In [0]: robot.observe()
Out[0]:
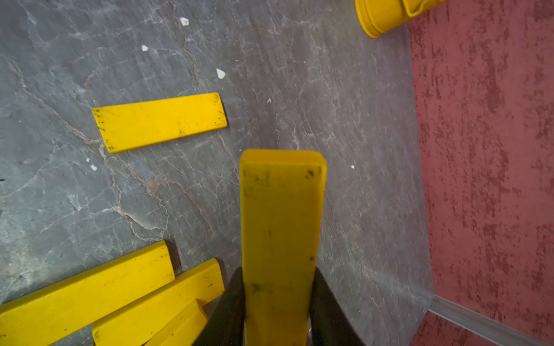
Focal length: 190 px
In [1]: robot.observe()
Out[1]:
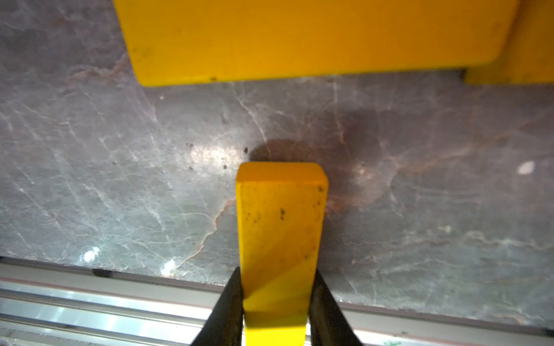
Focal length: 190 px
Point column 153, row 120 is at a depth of 2.9 inches.
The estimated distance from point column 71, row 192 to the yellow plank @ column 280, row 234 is 4.0 inches.
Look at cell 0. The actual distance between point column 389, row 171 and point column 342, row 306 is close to 10.1 inches.
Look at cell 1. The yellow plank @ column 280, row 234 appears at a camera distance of 2.8 inches.
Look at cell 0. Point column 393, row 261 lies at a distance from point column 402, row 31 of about 18.5 inches.
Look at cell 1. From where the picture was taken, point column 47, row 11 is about 2.5 inches away.
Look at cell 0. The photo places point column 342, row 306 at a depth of 12.4 inches.
